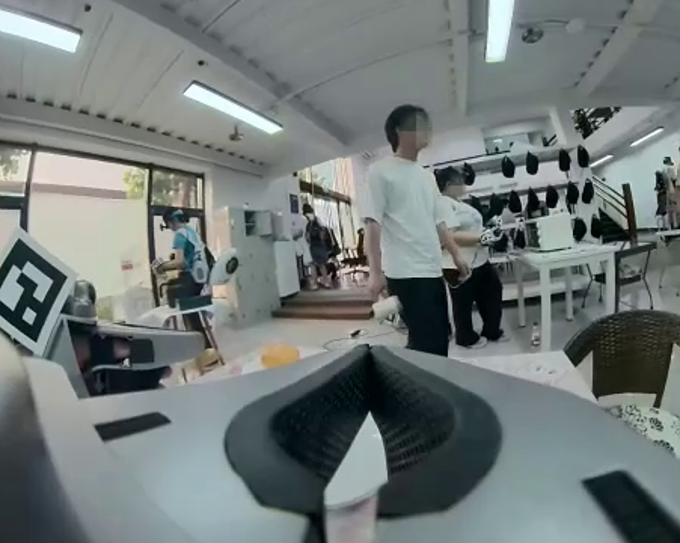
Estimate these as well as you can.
Q1. What distance separates the surface at column 223, row 144 from the camera? (in m) Answer in JSON.
A1. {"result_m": 3.23}

Q2. I'd like the distance from the camera to the surface at column 471, row 92. (in m) Answer in JSON.
A2. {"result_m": 2.20}

Q3. Please determine how far apart the surface at column 501, row 328 and the surface at column 326, row 27 are. (in m) Answer in JSON.
A3. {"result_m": 3.29}

Q4. I want to know how far the surface at column 211, row 165 is from the camera. (in m) Answer in JSON.
A4. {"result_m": 3.38}

Q5. Between the surface at column 471, row 92 and the surface at column 558, row 186, what's the distance? (in m) Answer in JSON.
A5. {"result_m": 1.73}

Q6. What's the camera's distance to the surface at column 501, row 328? (in m) Answer in JSON.
A6. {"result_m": 1.94}

Q7. Camera distance of the surface at column 406, row 202? (in m) Answer in JSON.
A7. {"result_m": 0.86}

